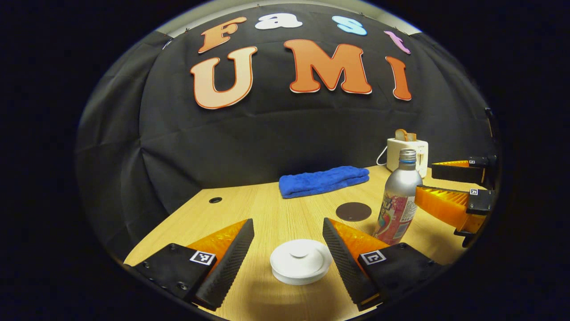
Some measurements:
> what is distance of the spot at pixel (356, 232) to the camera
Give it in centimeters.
10.7 centimeters
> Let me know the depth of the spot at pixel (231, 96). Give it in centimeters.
48.6 centimeters
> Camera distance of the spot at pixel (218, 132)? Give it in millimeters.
536 millimeters
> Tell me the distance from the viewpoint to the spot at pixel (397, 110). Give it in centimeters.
50.6 centimeters
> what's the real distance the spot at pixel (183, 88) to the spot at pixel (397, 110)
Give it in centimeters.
101.7 centimeters
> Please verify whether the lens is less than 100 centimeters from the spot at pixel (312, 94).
yes
